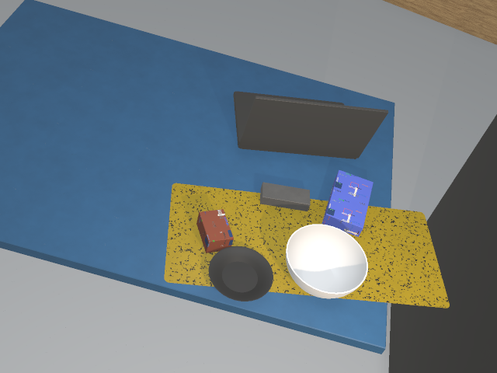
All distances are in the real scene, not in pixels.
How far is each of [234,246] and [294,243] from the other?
139mm

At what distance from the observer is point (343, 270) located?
1.427 meters

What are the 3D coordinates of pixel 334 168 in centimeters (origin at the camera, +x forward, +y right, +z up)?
(168.0, 23.6, 5.0)

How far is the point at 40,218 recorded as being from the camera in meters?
1.376

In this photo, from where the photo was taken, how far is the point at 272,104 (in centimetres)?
149.4

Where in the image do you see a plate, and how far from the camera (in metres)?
[241, 273], 1.378 metres

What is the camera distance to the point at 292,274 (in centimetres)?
133.2

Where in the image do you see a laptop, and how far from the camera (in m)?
(304, 125), 1.573 m

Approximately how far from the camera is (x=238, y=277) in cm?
137.1

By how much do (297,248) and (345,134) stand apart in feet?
1.205

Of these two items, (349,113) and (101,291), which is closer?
(349,113)

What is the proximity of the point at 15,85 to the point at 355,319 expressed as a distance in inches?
42.34

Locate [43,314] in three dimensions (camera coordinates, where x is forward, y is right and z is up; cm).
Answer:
(213.2, -71.7, -44.6)

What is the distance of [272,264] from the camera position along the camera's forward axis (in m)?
1.418

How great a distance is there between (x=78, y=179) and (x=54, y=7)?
0.734 metres

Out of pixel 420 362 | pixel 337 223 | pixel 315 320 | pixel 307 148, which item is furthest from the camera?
pixel 420 362

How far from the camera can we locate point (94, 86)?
1.709 metres

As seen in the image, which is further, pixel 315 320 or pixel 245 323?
pixel 245 323

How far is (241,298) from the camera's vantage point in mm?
1319
